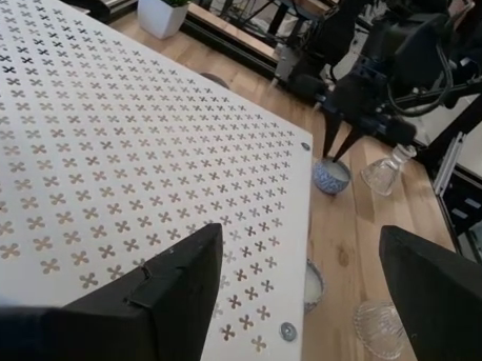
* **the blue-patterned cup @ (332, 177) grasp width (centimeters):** 6
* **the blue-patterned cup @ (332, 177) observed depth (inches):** 21
